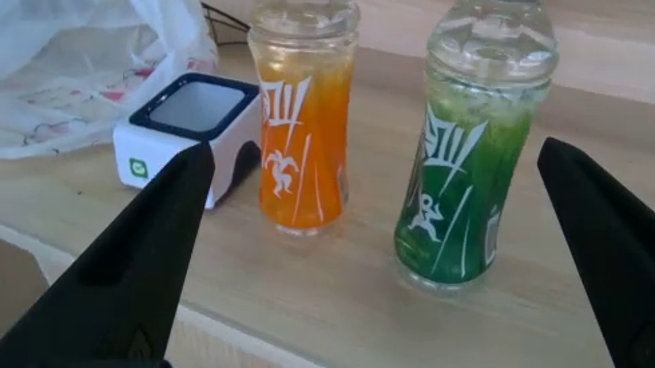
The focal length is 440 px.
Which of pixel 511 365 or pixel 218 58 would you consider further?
pixel 218 58

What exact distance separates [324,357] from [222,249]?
11.8cm

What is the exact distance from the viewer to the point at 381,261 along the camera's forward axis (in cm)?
33.0

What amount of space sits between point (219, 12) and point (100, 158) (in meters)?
0.402

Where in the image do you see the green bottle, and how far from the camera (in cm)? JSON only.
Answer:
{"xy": [469, 131], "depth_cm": 23.0}

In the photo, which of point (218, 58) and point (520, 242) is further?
point (218, 58)

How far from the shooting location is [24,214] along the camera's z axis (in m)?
0.366

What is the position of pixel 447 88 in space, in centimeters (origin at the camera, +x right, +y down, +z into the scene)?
(6.4, -5.1, 23.1)

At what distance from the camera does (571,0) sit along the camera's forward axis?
511 mm

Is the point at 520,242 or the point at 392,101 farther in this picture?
the point at 392,101

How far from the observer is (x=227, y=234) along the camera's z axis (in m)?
0.350

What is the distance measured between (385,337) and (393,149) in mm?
231

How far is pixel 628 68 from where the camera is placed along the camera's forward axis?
1.730 feet

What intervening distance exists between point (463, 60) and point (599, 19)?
0.408 m

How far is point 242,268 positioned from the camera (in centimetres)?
32.4

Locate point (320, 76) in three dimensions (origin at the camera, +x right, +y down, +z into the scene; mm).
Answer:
(-4, -63, 260)

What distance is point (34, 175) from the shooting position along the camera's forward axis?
407 millimetres

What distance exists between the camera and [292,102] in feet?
0.885
